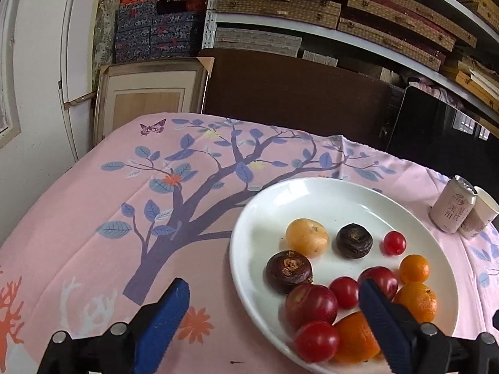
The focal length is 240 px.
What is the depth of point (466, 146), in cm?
82.9
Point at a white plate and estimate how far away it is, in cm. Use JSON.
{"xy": [335, 202], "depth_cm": 30.1}
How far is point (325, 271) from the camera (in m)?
0.230
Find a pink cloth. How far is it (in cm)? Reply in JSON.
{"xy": [146, 211], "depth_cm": 24.8}
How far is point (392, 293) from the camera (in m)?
0.183
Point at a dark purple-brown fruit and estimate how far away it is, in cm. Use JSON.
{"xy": [288, 268], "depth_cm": 19.6}
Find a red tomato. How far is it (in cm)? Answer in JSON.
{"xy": [315, 341], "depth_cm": 13.0}
